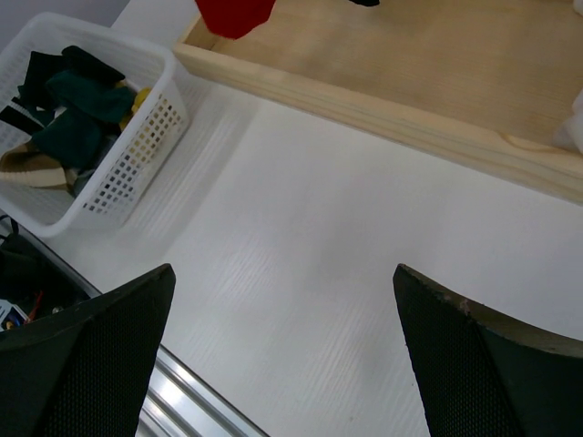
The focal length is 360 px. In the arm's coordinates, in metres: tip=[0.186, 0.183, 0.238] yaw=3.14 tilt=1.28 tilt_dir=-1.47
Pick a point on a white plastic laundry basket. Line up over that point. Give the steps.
White plastic laundry basket: at (47, 211)
Going straight down, the gripper lands at: (358, 326)
Error right in the picture ≈ -0.372 m
Error up in the picture ≈ 0.144 m
Picture right, in the arm's axes = (cos(yaw), sin(yaw)) = (cos(3.14), sin(3.14)) = (-1.000, 0.002)
Picture up, in the arm's axes = (-sin(yaw), cos(yaw)) = (-0.002, -1.000)
Move = error right × picture right + error up × picture up = -0.372 × (-1.000, 0.002) + 0.144 × (-0.002, -1.000) = (0.372, -0.145) m
Goal = tip + move = (0.186, 0.183) + (0.372, -0.145) = (0.558, 0.038) m
Distance to move = √(0.372² + (-0.145)²) = 0.399 m
Lined up to begin with (within 0.02 m)? 0.399 ≥ 0.02, so no
